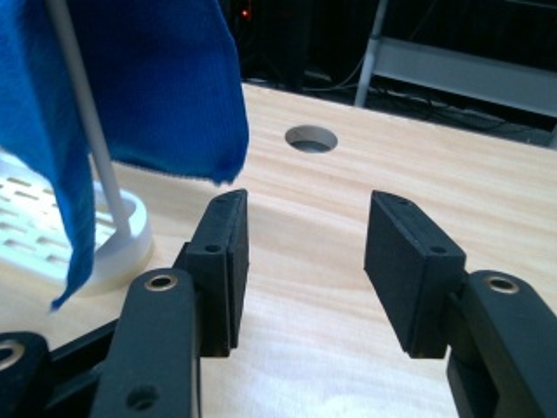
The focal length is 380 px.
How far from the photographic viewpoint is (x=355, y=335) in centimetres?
20.4

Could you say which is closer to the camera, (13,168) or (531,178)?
(13,168)

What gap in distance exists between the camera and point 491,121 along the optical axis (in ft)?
5.819

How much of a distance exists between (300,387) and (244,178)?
0.550 feet

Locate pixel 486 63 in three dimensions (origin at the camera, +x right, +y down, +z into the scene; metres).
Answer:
(0.738, -0.516, 1.332)

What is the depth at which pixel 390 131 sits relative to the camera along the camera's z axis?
375 mm

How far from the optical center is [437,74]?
141.5 cm

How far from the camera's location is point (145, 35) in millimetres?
142

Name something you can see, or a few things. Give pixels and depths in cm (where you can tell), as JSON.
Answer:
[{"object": "white slotted rack", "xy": [6, 216], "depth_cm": 23.7}, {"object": "thin upright post", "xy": [87, 122]}, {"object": "cloth", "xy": [152, 79], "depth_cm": 15.5}]

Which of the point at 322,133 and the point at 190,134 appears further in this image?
the point at 322,133

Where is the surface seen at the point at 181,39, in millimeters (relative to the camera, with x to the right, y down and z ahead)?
(-36, -63, 140)

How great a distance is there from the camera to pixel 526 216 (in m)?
0.289

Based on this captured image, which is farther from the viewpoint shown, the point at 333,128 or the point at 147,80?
the point at 333,128

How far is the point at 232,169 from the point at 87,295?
111 mm

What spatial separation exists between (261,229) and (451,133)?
9.43 inches

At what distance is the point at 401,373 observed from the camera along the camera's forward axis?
0.189 m

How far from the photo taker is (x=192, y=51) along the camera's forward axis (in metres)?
0.143

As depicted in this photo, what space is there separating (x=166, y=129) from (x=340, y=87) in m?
1.807
